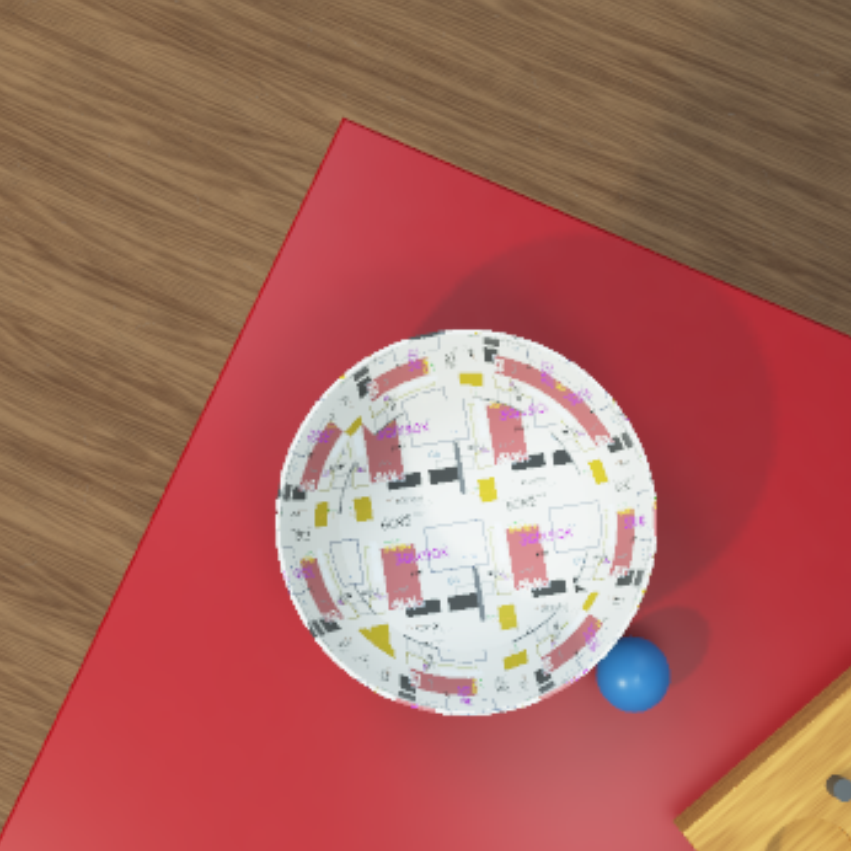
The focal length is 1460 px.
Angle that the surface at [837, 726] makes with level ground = 0°
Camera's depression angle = 85°
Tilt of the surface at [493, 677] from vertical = 25°
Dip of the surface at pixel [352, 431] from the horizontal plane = 59°
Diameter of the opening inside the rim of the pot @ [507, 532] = 17 cm
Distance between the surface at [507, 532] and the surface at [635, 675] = 10 cm
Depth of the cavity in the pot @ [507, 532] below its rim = 7 cm
